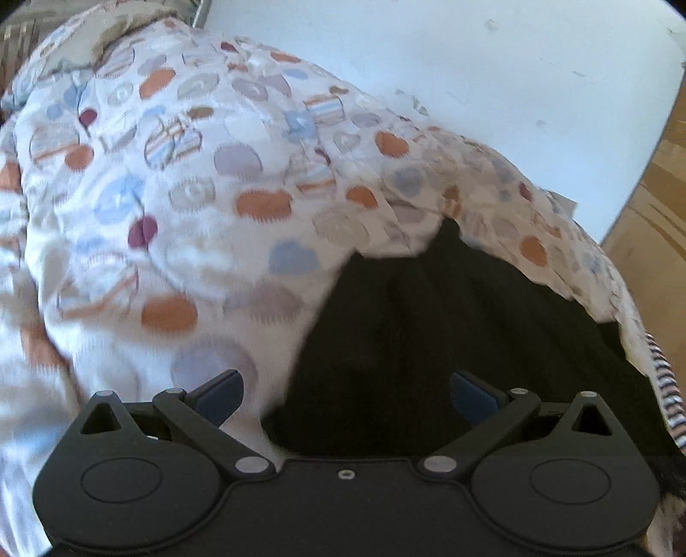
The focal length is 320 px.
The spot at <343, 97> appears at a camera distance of 50.6 centimeters.
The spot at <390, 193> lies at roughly 45.3 centimeters from the camera.
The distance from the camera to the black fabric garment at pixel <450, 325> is 29.0 centimeters.
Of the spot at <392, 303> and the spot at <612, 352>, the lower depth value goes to the spot at <392, 303>.
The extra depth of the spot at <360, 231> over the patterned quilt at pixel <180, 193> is 8.3 centimeters.
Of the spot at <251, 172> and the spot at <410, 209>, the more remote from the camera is the spot at <410, 209>.
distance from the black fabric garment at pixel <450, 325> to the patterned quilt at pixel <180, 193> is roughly 29.7 centimeters
